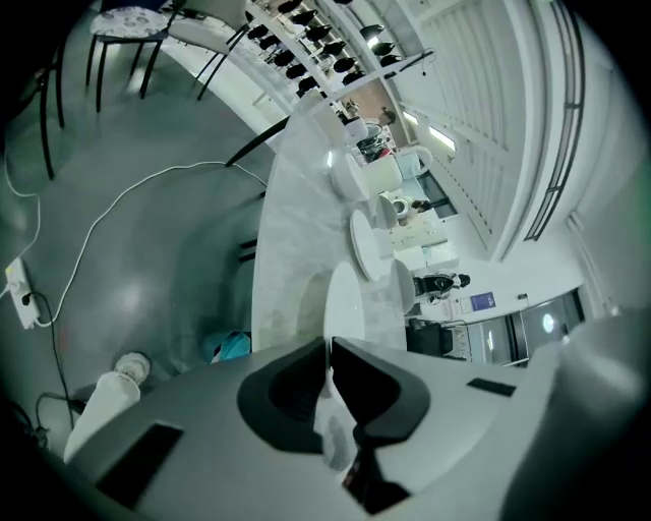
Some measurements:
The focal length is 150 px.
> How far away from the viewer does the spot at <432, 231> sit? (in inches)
104.6 in
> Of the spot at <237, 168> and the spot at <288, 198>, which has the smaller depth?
the spot at <288, 198>
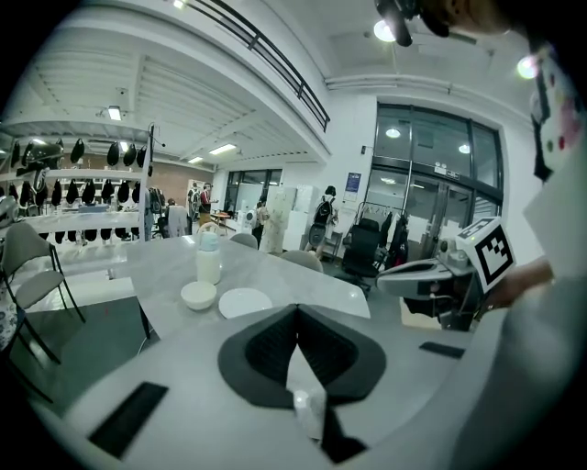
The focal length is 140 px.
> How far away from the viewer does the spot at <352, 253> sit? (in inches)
82.8 in
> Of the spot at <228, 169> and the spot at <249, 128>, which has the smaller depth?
the spot at <249, 128>
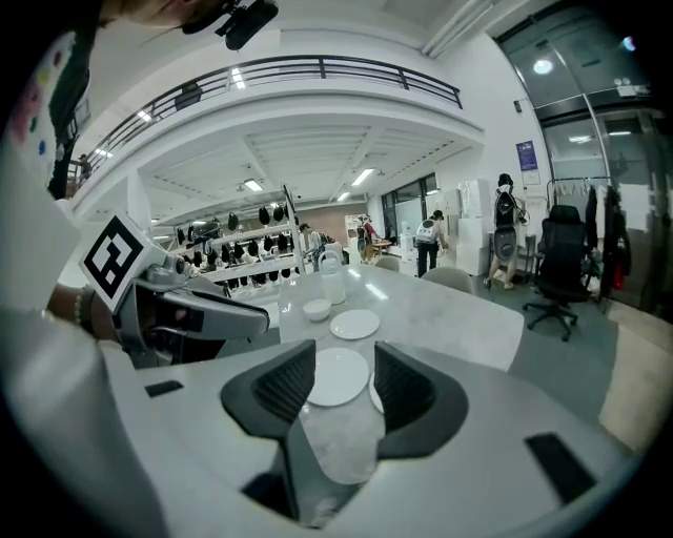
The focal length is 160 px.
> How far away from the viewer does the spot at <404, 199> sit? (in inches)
181.8 in
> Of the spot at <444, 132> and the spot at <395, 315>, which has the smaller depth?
the spot at <395, 315>
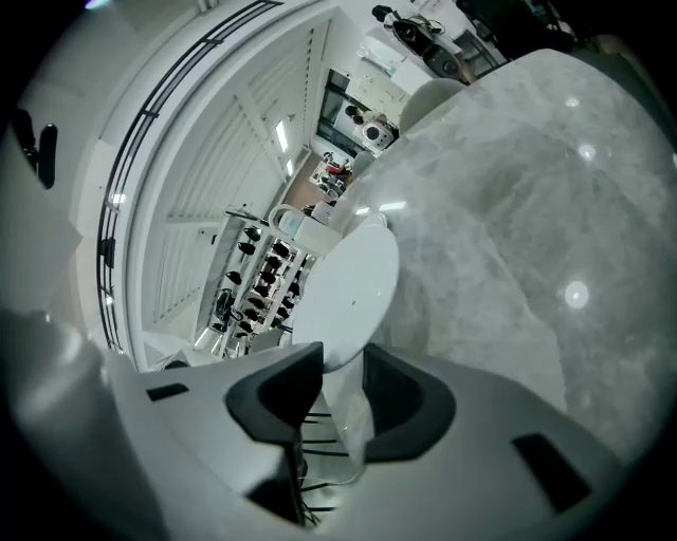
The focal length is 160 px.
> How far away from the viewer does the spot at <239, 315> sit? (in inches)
58.8 in
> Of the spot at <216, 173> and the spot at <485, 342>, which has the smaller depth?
the spot at <485, 342>
